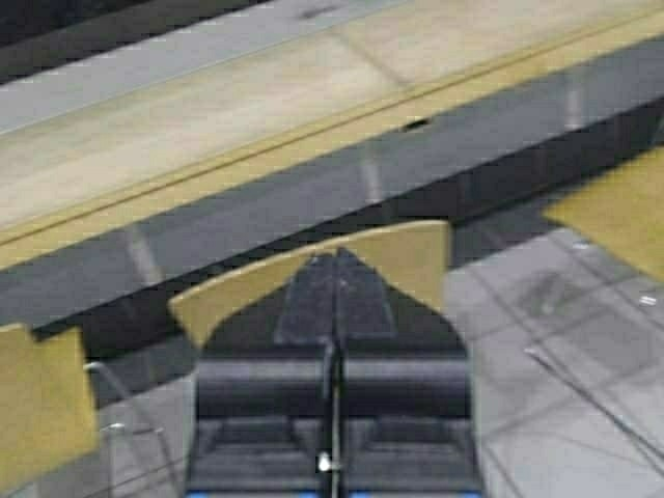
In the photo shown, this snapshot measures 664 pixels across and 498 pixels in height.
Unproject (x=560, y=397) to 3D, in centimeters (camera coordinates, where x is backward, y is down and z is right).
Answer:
(-150.8, 37.2, 44.6)

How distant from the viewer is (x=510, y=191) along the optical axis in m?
2.163

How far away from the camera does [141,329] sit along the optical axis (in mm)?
1951

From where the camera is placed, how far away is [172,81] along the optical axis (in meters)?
1.682

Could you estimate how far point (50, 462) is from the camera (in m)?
1.127

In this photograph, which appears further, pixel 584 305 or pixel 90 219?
pixel 584 305

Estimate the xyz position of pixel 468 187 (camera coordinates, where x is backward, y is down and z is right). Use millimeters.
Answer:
(-2136, -143, 338)

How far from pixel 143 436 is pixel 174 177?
2.388 ft

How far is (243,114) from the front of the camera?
145.4 centimetres

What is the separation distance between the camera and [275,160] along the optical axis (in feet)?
4.459

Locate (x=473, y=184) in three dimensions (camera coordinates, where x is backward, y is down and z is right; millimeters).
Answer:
(-2137, -153, 354)

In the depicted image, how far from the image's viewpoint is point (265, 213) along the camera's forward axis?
6.113ft

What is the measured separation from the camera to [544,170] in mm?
2188

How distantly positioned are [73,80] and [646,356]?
1590 mm

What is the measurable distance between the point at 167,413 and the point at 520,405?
34.22 inches

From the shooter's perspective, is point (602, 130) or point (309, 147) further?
point (602, 130)

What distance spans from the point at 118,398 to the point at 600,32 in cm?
149.3

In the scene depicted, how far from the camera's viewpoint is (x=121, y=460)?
5.275ft

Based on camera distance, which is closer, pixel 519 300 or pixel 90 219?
pixel 90 219

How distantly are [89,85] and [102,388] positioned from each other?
801mm

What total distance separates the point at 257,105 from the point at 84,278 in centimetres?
74.3
